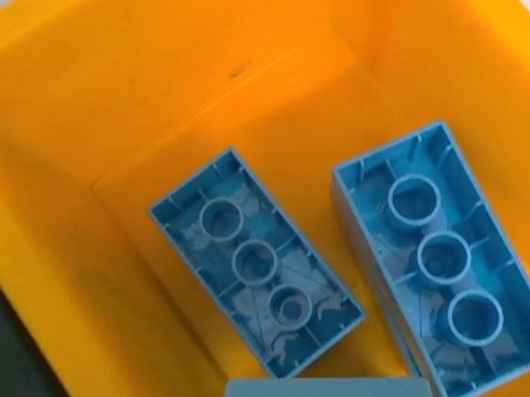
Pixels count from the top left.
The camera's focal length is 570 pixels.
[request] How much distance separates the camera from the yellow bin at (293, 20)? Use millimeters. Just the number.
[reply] 180
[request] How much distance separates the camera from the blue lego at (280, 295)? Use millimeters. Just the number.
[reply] 157
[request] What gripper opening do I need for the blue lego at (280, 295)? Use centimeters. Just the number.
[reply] 3.0
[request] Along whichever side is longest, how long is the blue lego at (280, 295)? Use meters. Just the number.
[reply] 0.061
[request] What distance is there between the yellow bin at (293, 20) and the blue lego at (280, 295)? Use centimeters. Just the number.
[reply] 8.7
